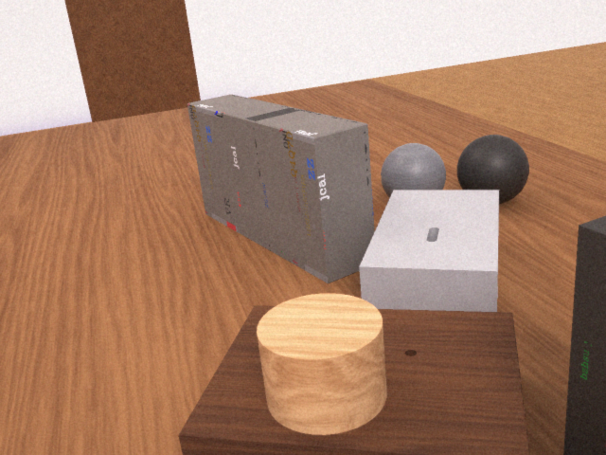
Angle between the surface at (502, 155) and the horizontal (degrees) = 51 deg
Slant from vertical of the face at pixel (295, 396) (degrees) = 0 deg
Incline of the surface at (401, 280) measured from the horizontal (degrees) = 90 deg
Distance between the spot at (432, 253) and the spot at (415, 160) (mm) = 165 mm
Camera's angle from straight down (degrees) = 68 deg
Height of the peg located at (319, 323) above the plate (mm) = 34 mm
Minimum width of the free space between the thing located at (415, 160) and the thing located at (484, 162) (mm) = 9 mm
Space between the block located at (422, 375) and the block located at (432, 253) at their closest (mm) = 32 mm
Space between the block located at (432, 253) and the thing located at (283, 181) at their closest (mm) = 7 mm
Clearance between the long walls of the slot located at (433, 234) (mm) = 6 mm
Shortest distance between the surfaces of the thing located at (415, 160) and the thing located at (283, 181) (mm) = 69 mm
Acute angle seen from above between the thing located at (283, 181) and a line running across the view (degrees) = 56 deg
